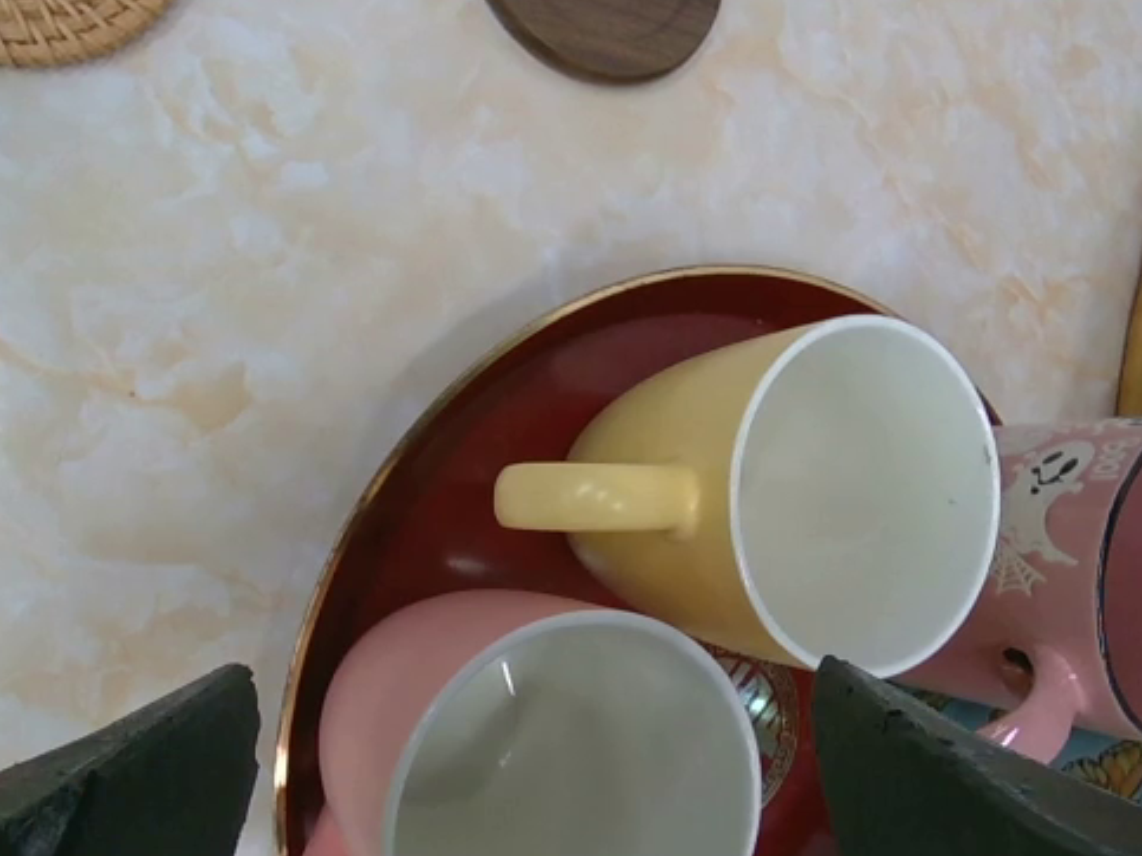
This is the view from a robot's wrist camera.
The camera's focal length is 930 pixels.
<question>how long is the thing, the pale yellow cup at pixel (788, 493)
[m] Number only.</question>
<answer>0.112</answer>
<question>Can I get the width of the pale yellow cup at pixel (788, 493)? [m] Number only.</question>
<answer>0.069</answer>
<question>Depth to the woven coaster at pixel (1, 24), please. [m] Number only.</question>
<answer>0.211</answer>
